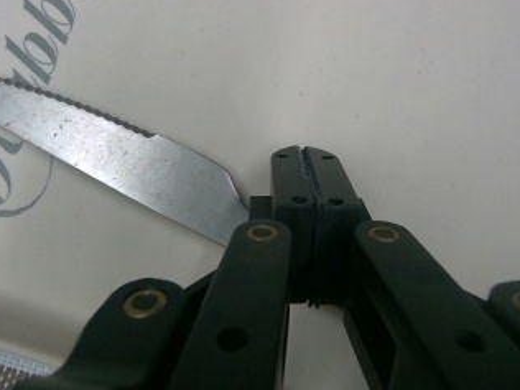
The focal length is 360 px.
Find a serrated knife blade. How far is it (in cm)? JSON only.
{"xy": [162, 173], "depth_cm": 9.8}
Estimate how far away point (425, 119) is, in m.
0.111
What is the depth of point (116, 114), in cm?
10.6
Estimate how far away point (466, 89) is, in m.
0.112
